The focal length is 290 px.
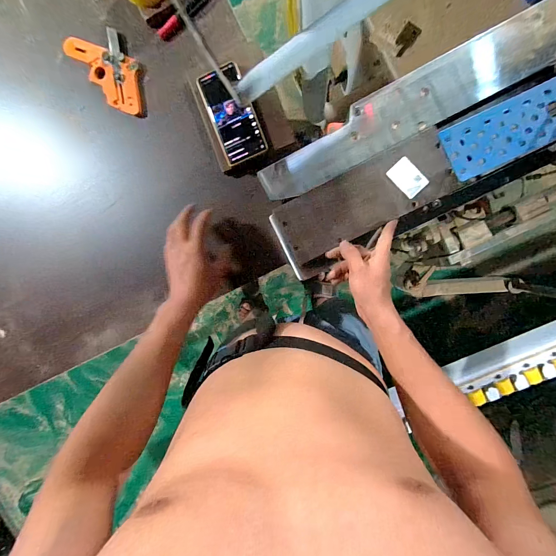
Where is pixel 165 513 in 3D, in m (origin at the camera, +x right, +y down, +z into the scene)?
(-0.082, 0.171, 0.211)

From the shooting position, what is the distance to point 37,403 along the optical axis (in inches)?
67.72

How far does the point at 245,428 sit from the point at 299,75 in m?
0.655

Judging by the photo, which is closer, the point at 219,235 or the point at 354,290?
the point at 354,290

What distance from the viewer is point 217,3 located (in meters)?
0.539

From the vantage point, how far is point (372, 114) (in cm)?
48.8

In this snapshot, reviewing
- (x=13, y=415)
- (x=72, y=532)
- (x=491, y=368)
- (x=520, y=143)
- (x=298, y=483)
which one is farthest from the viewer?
(x=13, y=415)

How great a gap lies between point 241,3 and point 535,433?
7.705 feet

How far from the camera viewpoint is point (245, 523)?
0.669 feet

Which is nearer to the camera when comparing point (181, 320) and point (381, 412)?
point (381, 412)

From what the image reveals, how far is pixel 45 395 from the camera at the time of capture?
1.717 metres

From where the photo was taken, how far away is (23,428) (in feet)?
5.951

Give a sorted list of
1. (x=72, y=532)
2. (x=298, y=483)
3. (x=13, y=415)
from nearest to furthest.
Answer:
(x=298, y=483)
(x=72, y=532)
(x=13, y=415)

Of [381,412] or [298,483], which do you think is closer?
[298,483]

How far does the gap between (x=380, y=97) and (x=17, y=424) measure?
2501 mm

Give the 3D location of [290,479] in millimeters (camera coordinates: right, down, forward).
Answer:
(11, 165, 238)

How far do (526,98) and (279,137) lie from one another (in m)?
0.369

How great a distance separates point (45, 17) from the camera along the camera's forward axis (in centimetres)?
57.3

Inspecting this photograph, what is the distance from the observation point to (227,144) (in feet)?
1.713

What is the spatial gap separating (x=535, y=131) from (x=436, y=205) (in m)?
0.154

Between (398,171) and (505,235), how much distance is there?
237 millimetres

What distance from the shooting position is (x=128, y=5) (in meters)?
0.539

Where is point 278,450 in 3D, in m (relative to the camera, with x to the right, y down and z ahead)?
(0.000, 0.159, 0.269)
